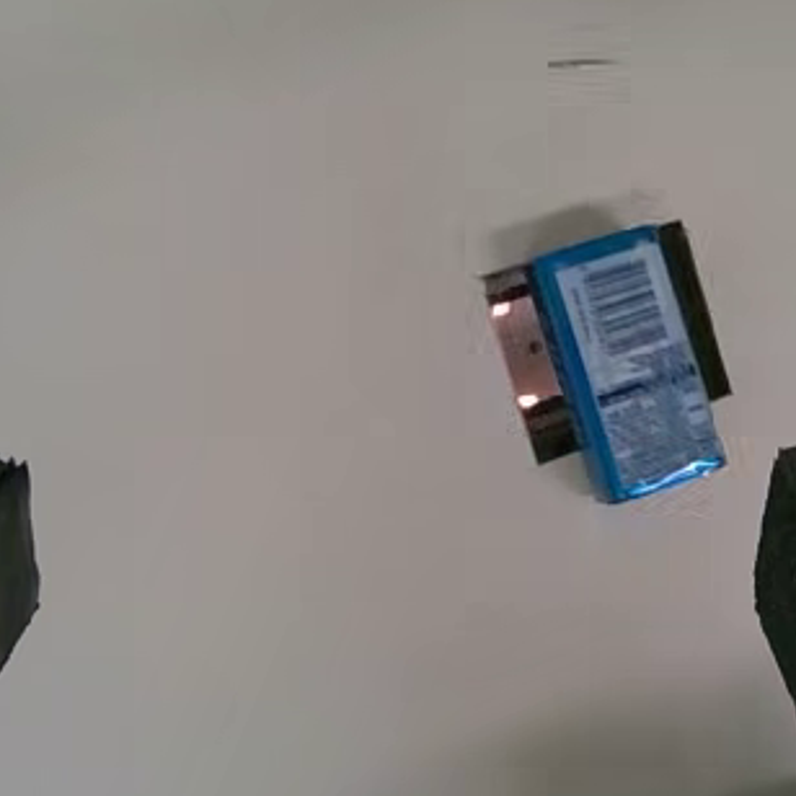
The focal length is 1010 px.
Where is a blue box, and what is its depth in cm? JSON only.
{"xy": [629, 376], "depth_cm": 30.0}
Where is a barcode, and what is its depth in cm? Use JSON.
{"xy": [624, 303], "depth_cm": 30.1}
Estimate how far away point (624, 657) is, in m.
0.321
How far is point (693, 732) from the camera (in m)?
0.327
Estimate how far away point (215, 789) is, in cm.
28.7
